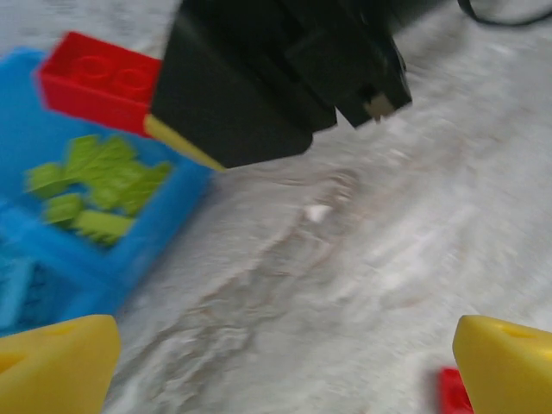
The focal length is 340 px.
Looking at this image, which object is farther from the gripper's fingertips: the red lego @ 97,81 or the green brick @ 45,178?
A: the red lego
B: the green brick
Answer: B
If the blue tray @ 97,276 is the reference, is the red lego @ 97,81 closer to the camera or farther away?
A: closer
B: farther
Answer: A
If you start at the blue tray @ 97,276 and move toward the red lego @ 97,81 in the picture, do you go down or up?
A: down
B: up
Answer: B
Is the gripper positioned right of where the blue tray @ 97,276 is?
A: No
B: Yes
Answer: B
